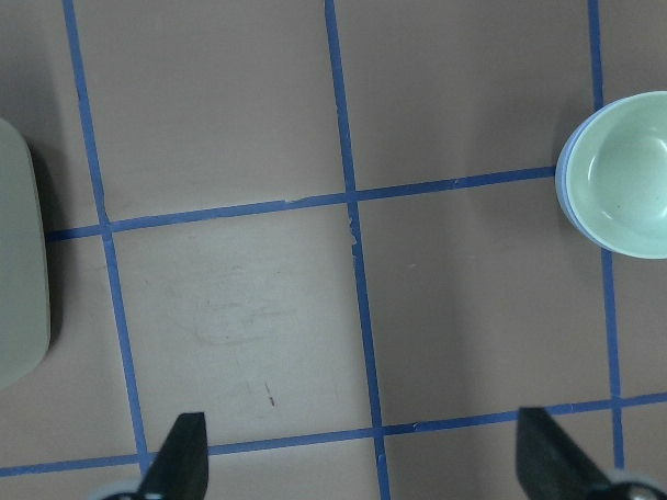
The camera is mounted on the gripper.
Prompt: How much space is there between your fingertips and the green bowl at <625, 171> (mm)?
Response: I'd put it at 443 mm.

